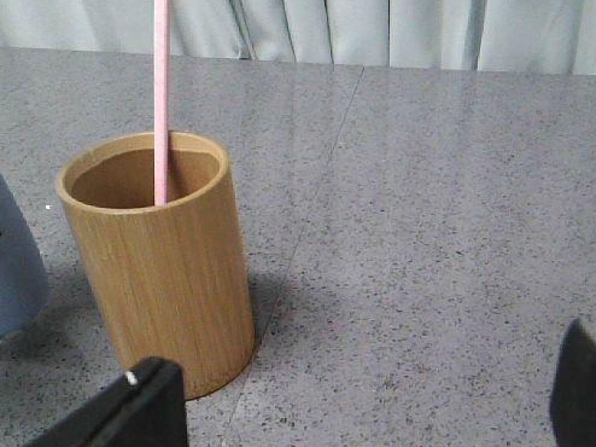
> Trading the positions of the blue cup and the bamboo cylinder @ (165, 265), which of them, the bamboo cylinder @ (165, 265) or the blue cup, moves to the left?
A) the blue cup
B) the bamboo cylinder
B
> In Hebrew reading order, which of the blue cup or the bamboo cylinder @ (165, 265) would be read first?
A) the bamboo cylinder
B) the blue cup
A
